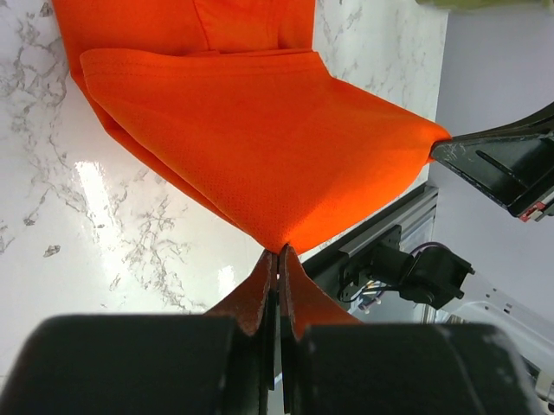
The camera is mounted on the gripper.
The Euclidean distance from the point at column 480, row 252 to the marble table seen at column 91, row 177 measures 32.1 inches.
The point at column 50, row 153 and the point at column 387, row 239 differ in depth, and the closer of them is the point at column 50, row 153.
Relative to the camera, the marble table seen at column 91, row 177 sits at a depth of 9.3 inches.
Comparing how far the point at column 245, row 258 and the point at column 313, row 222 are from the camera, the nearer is the point at column 313, row 222.
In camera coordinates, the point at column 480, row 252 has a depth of 30.7 inches.
